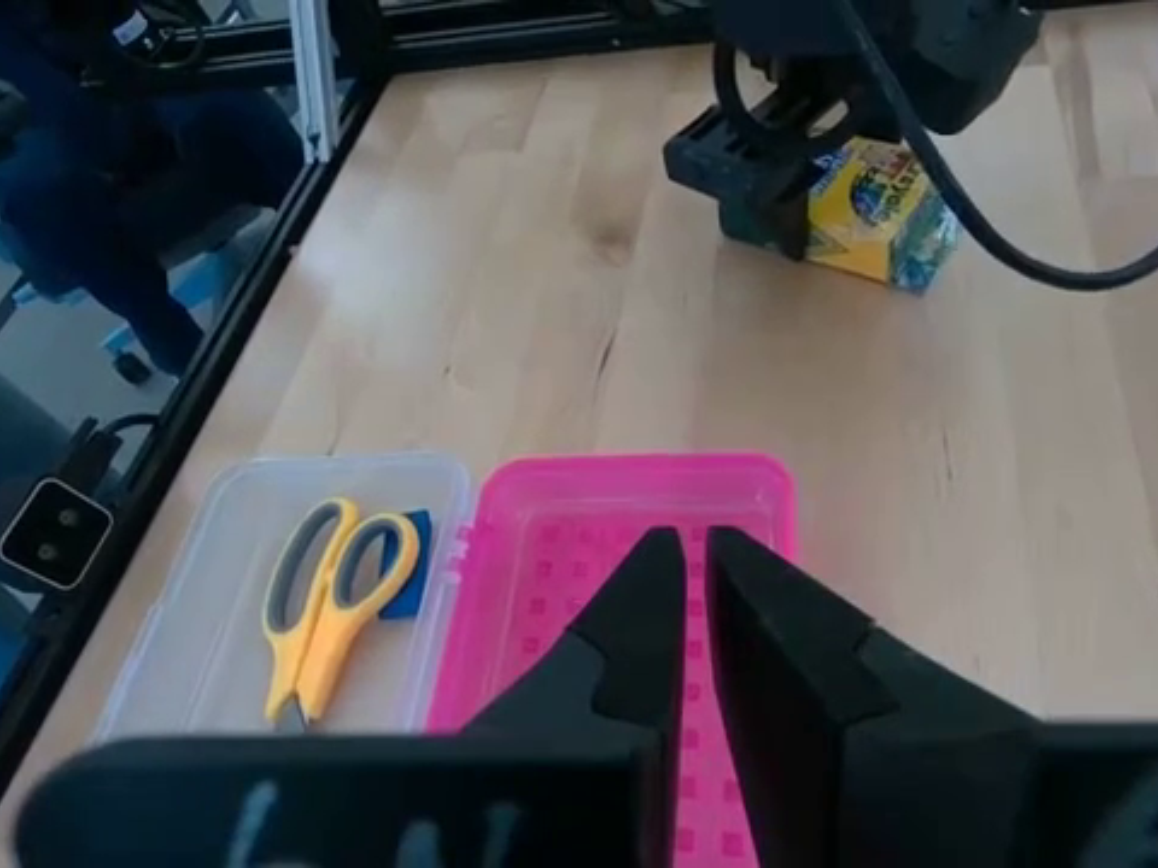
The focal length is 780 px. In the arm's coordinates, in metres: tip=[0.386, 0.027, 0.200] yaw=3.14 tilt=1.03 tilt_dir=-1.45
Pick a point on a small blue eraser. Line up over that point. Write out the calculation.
Small blue eraser: pixel (408, 594)
Going straight down, the gripper lands at: (774, 840)
Offset right in the image ≈ -0.150 m
Offset up in the image ≈ 0.103 m
Image right, in the arm's axes = (cos(yaw), sin(yaw)) = (cos(3.14), sin(3.14)) = (-1.000, 0.002)
Image up, in the arm's axes = (-sin(yaw), cos(yaw)) = (-0.002, -1.000)
Move = offset right × image right + offset up × image up = -0.150 × (-1.000, 0.002) + 0.103 × (-0.002, -1.000) = (0.150, -0.103) m
Target = tip + move = (0.386, 0.027) + (0.150, -0.103) = (0.536, -0.076) m
Distance to move = √(0.150² + (-0.103)²) = 0.182 m
Lined up to begin with (within 0.02 m)? 0.182 ≥ 0.02, so no
